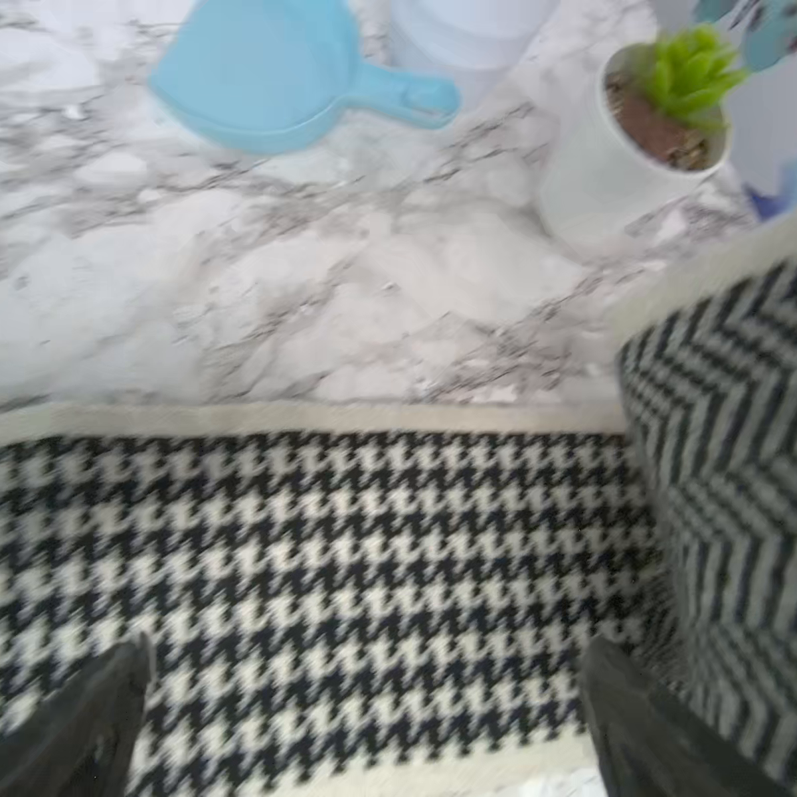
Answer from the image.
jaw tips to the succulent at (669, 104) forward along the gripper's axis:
241 mm.
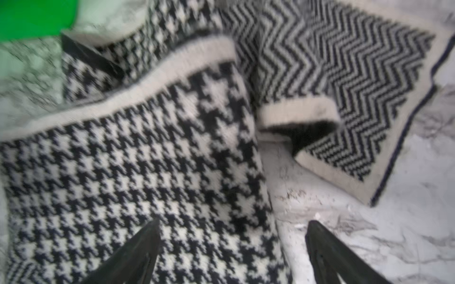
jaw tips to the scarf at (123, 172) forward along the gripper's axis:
73 mm.
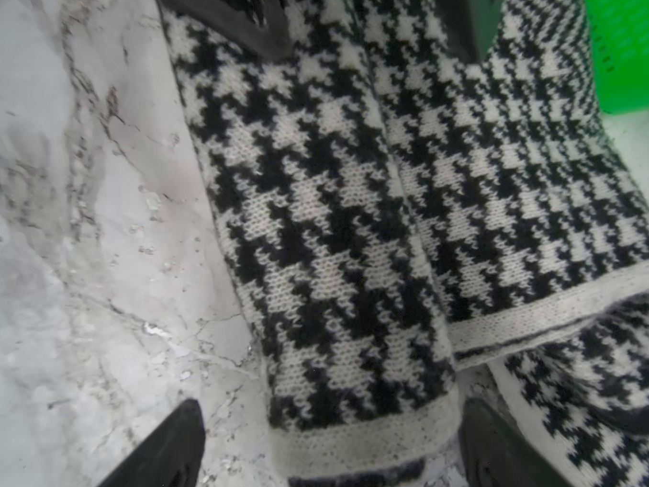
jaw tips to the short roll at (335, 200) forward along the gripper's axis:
50 mm.
